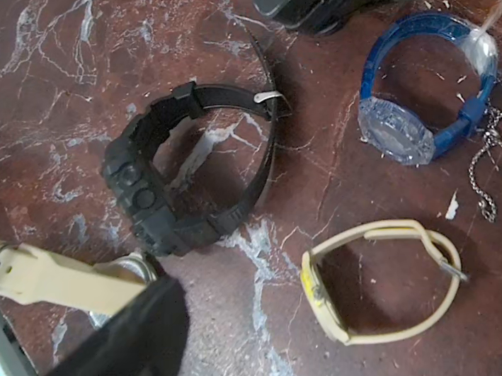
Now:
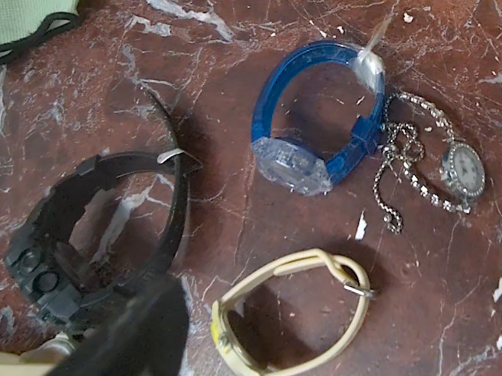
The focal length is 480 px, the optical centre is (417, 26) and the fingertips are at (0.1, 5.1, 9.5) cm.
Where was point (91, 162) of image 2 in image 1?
[187, 88]
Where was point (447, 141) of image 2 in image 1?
out of view
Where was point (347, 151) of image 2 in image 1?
[455, 128]
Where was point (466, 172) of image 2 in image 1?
out of view
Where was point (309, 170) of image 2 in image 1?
[417, 139]
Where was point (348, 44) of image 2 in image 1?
[460, 19]
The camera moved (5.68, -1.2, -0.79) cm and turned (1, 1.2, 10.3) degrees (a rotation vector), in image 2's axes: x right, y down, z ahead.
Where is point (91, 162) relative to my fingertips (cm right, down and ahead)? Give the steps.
Same point in image 1: (187, 88)
Lens distortion: small
With the camera's turn undone = (187, 88) rotated by (-1, -1.2, -10.3) degrees = (190, 139)
Parallax in x = 190 − 91 = 99 px
Pixels from centre = 190 − 417 = -227 px
Depth = (focal length × move right − pixels from centre × move ahead) ÷ parallax = (480 × 5.68 − (-227) × (-0.79)) ÷ 99 = (2726.4 − 179.33) ÷ 99 = 2547.07 ÷ 99 = 25.7 cm
Right of the camera ≈ -17.4 cm
Down from the camera ≈ 6.8 cm
From the fingertips = (right, down, depth) − fingertips = (-17.4, 6.8, 25.7) − (0.1, 5.1, 9.5) = (-17.5, 1.7, 16.2) cm
Between the fingers? no
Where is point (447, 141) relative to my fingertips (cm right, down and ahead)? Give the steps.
Same point in image 1: out of view, so can't triangulate
Estimated depth ≈ 25.7 cm
Right of the camera ≈ 1.6 cm
Down from the camera ≈ 5.7 cm
From the fingertips = (right, down, depth) − fingertips = (1.6, 5.7, 25.7) − (0.1, 5.1, 9.5) = (1.5, 0.6, 16.2) cm
Between the fingers? no
